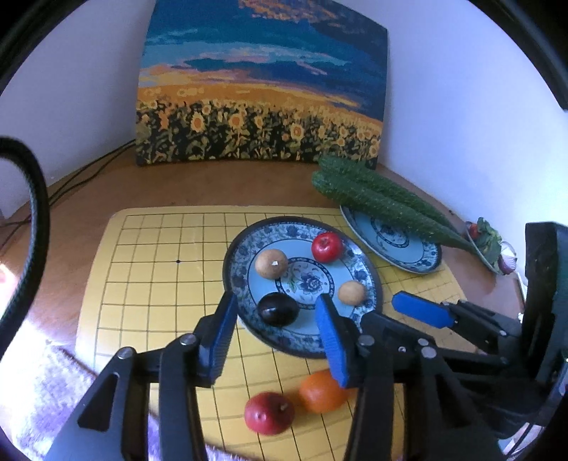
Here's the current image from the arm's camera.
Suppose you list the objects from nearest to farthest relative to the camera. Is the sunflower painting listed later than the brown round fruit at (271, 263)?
Yes.
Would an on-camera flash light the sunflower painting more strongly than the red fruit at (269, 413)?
No.
